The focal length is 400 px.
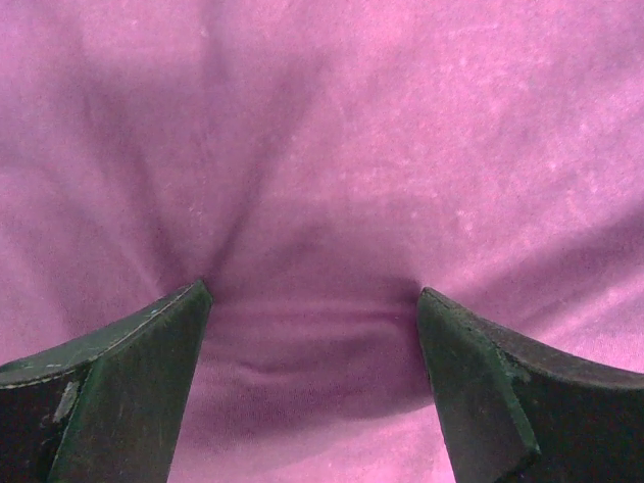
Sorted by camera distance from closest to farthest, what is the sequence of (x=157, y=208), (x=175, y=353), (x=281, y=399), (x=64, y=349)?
1. (x=64, y=349)
2. (x=175, y=353)
3. (x=157, y=208)
4. (x=281, y=399)

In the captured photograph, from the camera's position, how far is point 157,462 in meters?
0.104

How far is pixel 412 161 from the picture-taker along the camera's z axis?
5.38 inches

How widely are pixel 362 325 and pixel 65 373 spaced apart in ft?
0.344

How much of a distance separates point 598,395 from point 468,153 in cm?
9.7

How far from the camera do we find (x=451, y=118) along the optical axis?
0.133 m

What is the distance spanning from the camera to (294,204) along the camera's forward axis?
14.0 centimetres

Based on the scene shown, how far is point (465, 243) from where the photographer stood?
0.475ft

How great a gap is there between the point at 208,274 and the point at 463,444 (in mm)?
99

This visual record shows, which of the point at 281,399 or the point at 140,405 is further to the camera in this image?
the point at 281,399

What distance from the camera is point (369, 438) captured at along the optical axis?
16.8 cm

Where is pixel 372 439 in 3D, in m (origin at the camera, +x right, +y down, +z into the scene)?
(0.021, 0.084, 0.168)

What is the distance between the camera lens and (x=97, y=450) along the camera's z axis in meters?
0.076

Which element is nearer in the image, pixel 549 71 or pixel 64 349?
pixel 64 349

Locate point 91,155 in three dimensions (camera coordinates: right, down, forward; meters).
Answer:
(-0.079, -0.029, 0.135)

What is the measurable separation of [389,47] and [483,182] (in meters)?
0.055

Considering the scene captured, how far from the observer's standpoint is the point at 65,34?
12.5cm

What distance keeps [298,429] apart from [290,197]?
0.321ft

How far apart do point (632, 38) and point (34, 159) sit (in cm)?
20.0

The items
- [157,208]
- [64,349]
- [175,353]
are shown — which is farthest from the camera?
[157,208]

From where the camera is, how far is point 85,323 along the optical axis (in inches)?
5.98

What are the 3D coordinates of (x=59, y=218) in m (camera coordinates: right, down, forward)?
(-0.094, -0.008, 0.141)
